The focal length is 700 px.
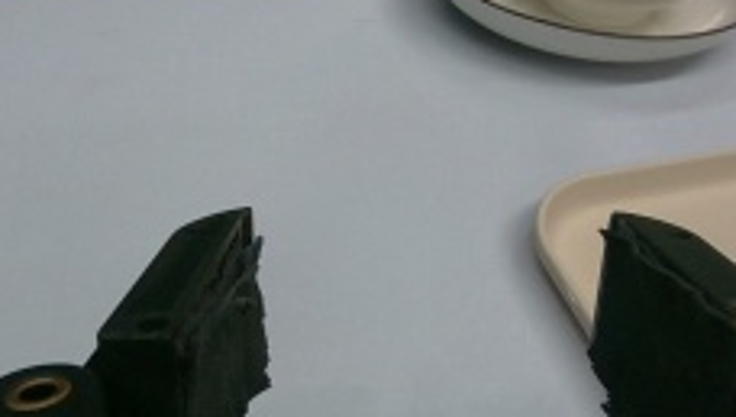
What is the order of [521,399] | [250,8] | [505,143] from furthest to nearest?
[250,8]
[505,143]
[521,399]

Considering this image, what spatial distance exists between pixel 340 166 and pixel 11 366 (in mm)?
140

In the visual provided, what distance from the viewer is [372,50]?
0.354m

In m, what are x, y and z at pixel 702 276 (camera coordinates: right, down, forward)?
(0.040, 0.008, 0.084)

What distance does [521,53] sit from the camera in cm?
35.7

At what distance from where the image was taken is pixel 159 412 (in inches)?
2.87

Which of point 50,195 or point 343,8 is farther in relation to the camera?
point 343,8

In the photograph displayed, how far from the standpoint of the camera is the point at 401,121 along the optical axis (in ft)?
1.019

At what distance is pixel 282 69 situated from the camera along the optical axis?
1.107ft

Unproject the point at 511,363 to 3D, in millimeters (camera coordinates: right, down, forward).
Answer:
(45, 49, 219)

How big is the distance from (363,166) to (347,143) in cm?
1.6

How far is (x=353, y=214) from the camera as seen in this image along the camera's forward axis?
26.6cm

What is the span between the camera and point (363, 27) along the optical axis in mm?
369

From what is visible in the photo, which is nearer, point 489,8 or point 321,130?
point 321,130

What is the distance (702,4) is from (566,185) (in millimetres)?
179

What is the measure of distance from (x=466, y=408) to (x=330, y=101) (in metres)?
0.163

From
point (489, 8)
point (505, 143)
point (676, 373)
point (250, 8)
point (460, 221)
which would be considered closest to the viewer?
point (676, 373)

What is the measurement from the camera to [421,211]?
10.55 inches

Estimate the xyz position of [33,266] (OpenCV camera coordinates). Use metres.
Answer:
(-0.115, 0.020, 0.240)

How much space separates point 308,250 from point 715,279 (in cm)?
18.0

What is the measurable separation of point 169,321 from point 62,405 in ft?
0.044

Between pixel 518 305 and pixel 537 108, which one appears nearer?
pixel 518 305

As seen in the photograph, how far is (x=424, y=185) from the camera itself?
280 mm
